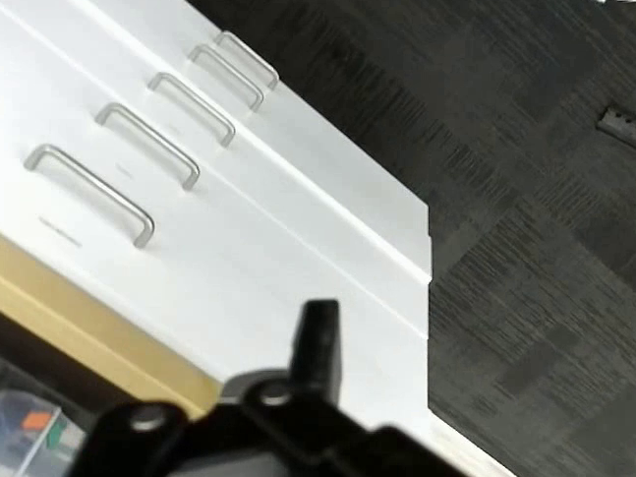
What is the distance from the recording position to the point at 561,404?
1.537 metres

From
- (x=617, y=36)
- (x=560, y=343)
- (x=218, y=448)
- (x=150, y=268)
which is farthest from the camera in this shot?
(x=560, y=343)

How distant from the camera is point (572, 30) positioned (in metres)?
1.226

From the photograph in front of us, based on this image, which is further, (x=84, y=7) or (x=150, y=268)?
(x=84, y=7)

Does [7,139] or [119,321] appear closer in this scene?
[119,321]

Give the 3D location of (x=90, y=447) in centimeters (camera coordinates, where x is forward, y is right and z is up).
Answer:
(10.5, -3.2, -2.9)

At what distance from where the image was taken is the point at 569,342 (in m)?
1.474

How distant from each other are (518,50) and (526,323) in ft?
1.837

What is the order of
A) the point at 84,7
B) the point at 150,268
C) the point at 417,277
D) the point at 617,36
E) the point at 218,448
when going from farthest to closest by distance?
the point at 617,36, the point at 417,277, the point at 84,7, the point at 150,268, the point at 218,448

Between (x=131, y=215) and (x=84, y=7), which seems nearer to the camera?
(x=131, y=215)

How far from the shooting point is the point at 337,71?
1313mm

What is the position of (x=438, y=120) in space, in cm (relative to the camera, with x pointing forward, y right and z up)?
(132.4, 22.5, 21.9)

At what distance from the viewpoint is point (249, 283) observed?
2.287 feet

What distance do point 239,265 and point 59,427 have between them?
0.258 m

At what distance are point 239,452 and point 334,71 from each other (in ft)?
4.093

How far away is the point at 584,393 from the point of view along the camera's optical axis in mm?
1518

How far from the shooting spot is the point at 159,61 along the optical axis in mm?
935

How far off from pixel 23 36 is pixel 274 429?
0.740m

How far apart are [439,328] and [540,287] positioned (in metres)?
0.226

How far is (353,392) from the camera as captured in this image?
2.217 feet

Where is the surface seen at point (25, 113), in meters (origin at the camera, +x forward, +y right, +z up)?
(0.658, -0.249, 0.107)

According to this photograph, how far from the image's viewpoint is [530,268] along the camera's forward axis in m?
1.416

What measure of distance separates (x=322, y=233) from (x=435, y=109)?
1.725 ft
